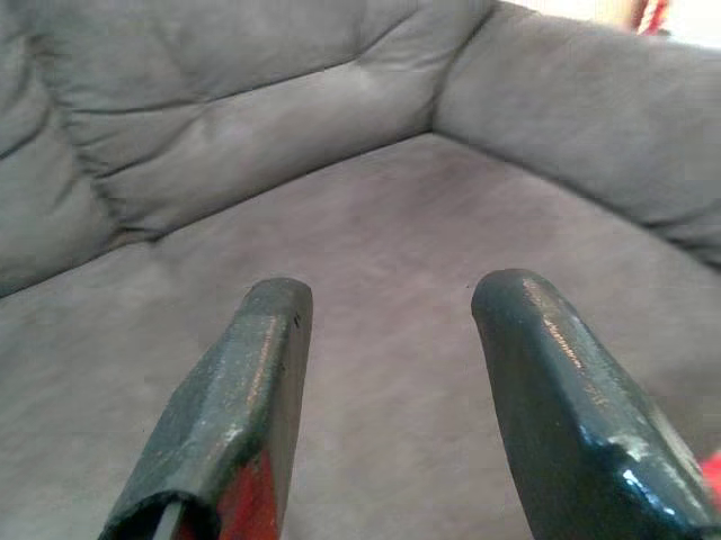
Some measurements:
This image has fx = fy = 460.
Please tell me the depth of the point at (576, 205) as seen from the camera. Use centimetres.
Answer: Roughly 51.9 cm.
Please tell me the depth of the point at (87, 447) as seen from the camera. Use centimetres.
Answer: Roughly 34.7 cm.
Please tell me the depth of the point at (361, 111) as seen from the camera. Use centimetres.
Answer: Roughly 63.6 cm.
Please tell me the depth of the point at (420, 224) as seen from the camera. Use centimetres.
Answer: Roughly 49.7 cm.
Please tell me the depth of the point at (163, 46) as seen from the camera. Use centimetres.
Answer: Roughly 51.3 cm.
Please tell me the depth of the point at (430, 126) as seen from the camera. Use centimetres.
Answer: Roughly 71.2 cm.
